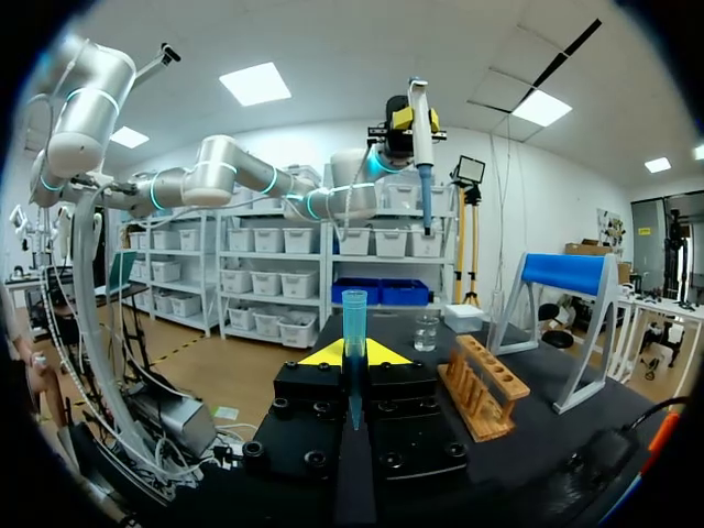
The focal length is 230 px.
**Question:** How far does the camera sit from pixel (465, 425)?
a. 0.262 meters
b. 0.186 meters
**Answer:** a. 0.262 meters

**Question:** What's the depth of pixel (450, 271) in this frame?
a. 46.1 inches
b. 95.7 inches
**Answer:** b. 95.7 inches

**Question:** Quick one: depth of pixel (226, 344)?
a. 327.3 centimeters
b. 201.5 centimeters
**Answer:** b. 201.5 centimeters

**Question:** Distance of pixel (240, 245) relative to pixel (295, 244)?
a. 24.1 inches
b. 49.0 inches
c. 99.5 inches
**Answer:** a. 24.1 inches

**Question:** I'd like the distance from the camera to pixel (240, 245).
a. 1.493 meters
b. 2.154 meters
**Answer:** b. 2.154 meters

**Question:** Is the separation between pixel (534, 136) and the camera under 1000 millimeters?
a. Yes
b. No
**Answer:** b. No

